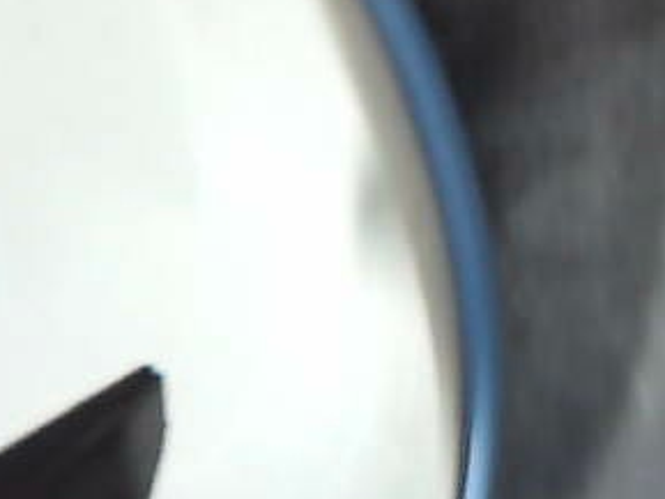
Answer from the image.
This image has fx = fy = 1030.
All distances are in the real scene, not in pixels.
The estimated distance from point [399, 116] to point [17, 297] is 93 mm.
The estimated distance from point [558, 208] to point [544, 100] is 15 mm.
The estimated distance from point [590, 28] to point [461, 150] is 22 mm.
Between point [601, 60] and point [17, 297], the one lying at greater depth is point [17, 297].
